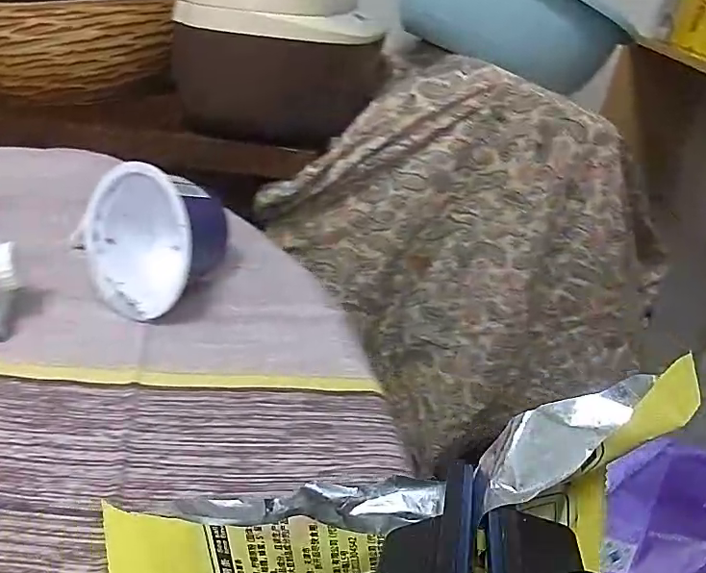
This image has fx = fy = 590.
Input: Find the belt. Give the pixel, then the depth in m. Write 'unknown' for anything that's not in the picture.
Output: unknown
Input: Guess how far the paper cup is from the lens. (Unit: m)
Write 'unknown' for anything that's not in the picture.
Output: 0.358 m
Input: How big is the depth gap between the spot at pixel [689, 197] and the yellow snack wrapper located at [208, 563]? (Unit: m)
Write 'unknown' for anything that's not in the picture.
Output: 0.870 m
